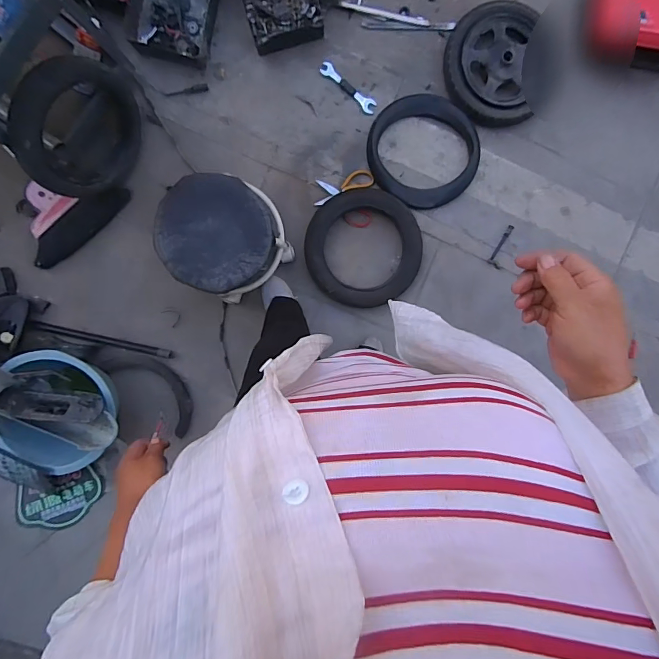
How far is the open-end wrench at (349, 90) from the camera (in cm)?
129.4
